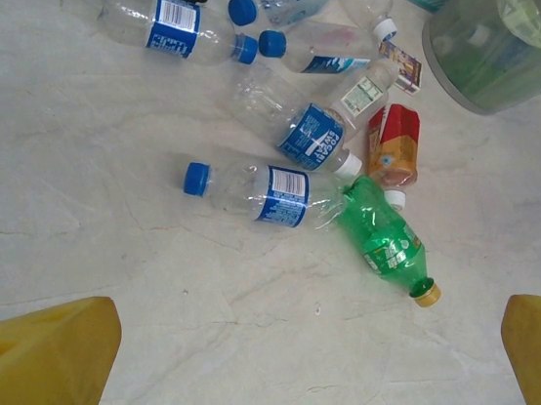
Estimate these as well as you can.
- which is smaller irl, the blue label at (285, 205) or the green bottle at (385, 239)
- the blue label
- Using the white cap at (385, 31) as the baseline, is the blue label closer to the camera or farther from it?
- closer
- When the blue-capped bottle at (142, 17) is moved to the white cap at (385, 31), does it go right or left in the photo?
- right
- Camera-relative depth: does the white cap at (385, 31) move closer or farther to get to the blue-capped bottle at (142, 17)?
- closer
- Where the blue label is the reference, is the blue-capped bottle at (142, 17) right or left of it in the photo?
- left
- Looking at this image, is the blue-capped bottle at (142, 17) placed to the right or the left of the green bottle at (385, 239)?
- left
- To put the blue-capped bottle at (142, 17) at the green bottle at (385, 239), which way in the frame must it move? Answer with up or down.
- down
